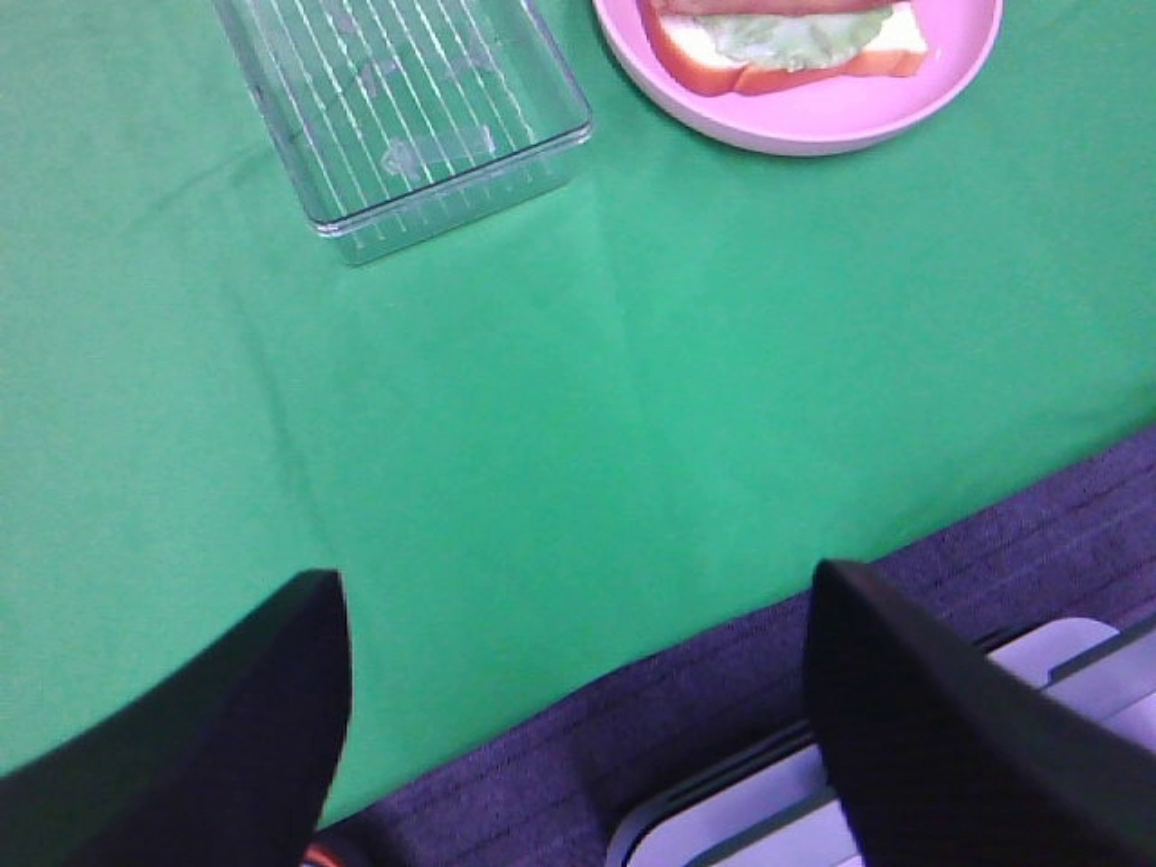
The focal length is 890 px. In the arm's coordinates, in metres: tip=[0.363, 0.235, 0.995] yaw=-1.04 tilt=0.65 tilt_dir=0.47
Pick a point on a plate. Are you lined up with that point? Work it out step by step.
Plate: at (837, 116)
Where the gripper would land if lowered vertically: (527, 648)
Gap right in the picture ≈ 0.149 m
Gap up in the picture ≈ 0.262 m
Picture right, in the arm's axes = (cos(yaw), sin(yaw)) = (cos(-1.04), sin(-1.04)) = (0.506, -0.862)
Picture up, in the arm's axes = (-sin(yaw), cos(yaw)) = (0.862, 0.506)
Move = gap right × picture right + gap up × picture up = 0.149 × (0.506, -0.862) + 0.262 × (0.862, 0.506) = (0.301, 0.004) m
Goal = tip + move = (0.363, 0.235) + (0.301, 0.004) = (0.664, 0.239) m
Distance to move = √(0.301² + 0.004²) = 0.301 m
Lined up (within 0.02 m)? 0.301 ≥ 0.02, so no
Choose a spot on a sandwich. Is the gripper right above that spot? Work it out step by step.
Sandwich: at (719, 46)
Where the gripper would land if lowered vertically: (527, 648)
Gap right in the picture ≈ 0.086 m
Gap up in the picture ≈ 0.286 m
Picture right, in the arm's axes = (cos(yaw), sin(yaw)) = (cos(-1.04), sin(-1.04)) = (0.506, -0.862)
Picture up, in the arm's axes = (-sin(yaw), cos(yaw)) = (0.862, 0.506)
Move = gap right × picture right + gap up × picture up = 0.086 × (0.506, -0.862) + 0.286 × (0.862, 0.506) = (0.290, 0.071) m
Goal = tip + move = (0.363, 0.235) + (0.290, 0.071) = (0.653, 0.306) m
Distance to move = √(0.290² + 0.071²) = 0.299 m
Lined up (within 0.02 m)? 0.299 ≥ 0.02, so no
